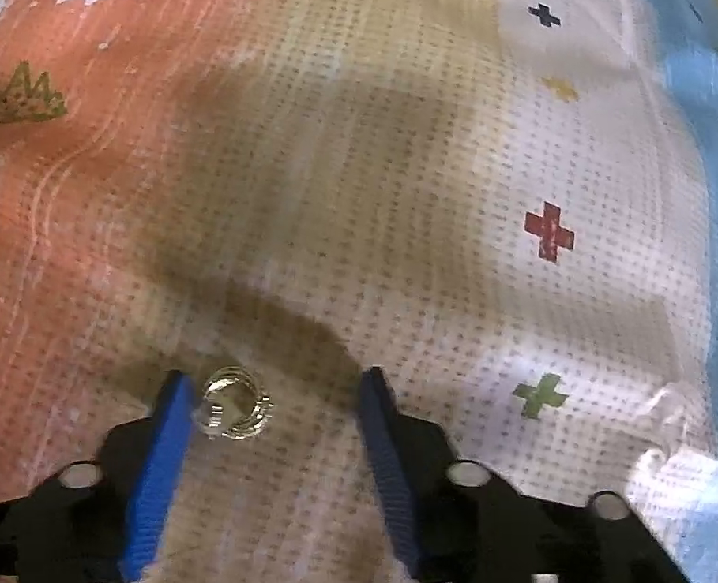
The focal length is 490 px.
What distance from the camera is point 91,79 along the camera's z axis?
0.138 m

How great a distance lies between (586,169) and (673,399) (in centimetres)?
8.6

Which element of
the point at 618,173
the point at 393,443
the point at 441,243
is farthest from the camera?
the point at 618,173

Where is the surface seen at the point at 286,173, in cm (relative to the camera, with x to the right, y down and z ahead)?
(-2.1, -3.4, 13.7)

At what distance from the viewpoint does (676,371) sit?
0.141 metres

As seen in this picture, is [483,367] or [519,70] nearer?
[483,367]

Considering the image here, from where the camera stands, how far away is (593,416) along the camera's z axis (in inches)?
5.09

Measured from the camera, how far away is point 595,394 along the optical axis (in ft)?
0.428

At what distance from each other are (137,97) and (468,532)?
0.499ft

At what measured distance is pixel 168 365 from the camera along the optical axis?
118 mm

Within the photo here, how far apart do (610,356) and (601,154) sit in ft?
0.255

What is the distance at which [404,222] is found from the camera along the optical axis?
5.48 inches

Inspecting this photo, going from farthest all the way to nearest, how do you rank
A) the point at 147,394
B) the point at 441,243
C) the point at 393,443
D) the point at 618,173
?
1. the point at 618,173
2. the point at 441,243
3. the point at 147,394
4. the point at 393,443

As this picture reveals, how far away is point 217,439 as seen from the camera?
0.115m

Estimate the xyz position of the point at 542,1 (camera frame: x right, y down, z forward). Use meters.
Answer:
(0.093, -0.135, 0.190)

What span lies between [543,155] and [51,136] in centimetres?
16.5

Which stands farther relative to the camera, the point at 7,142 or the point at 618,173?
the point at 618,173

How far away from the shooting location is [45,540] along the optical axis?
2.19 inches

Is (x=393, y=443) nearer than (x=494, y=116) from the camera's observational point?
Yes

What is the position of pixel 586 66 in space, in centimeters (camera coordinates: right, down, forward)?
(10.4, -9.5, 18.0)

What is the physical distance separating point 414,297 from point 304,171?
0.048 m

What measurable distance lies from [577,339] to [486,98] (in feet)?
0.287

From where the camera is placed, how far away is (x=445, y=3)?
0.571ft
